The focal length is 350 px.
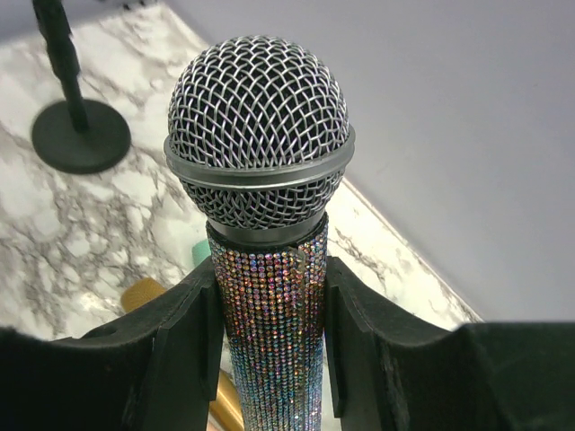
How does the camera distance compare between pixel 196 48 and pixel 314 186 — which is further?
pixel 196 48

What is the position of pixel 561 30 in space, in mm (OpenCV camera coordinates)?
(235, -162, 303)

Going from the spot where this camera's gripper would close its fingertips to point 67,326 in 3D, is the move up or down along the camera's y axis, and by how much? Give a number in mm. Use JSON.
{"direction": "down", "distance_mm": 91}

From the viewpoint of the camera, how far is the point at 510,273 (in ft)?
1.56

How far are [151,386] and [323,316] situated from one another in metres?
0.07

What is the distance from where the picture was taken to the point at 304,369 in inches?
5.05

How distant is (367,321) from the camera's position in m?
0.08

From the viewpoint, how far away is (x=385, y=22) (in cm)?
39.4

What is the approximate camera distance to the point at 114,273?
0.39 m

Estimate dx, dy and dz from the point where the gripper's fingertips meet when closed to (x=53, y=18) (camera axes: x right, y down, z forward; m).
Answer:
(-0.196, -0.190, 0.149)

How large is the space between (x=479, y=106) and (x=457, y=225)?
173 mm

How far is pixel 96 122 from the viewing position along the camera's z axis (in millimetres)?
444

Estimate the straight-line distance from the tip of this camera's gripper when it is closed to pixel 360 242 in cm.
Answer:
39.0

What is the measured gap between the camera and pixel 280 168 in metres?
0.08

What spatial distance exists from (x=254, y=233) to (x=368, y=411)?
1.97 inches

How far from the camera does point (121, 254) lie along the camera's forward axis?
402 millimetres

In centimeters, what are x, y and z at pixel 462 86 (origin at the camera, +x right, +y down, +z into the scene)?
(18.7, -14.2, 38.0)

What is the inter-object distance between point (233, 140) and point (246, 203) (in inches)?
0.61

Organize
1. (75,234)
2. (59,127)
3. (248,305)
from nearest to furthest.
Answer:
1. (248,305)
2. (75,234)
3. (59,127)

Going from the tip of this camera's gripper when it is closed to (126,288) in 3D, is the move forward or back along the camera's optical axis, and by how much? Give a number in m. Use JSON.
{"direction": "forward", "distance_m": 0.239}

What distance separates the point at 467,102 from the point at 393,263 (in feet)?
0.80

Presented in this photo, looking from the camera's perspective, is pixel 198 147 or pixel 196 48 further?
pixel 196 48

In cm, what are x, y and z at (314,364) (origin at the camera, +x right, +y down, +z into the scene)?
(0.9, 5.5, 13.2)

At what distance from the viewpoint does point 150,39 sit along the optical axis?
1.815 feet

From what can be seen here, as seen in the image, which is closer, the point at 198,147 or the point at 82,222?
the point at 198,147

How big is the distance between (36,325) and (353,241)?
39.3 cm

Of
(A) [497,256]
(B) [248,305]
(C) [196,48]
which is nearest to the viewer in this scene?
(B) [248,305]
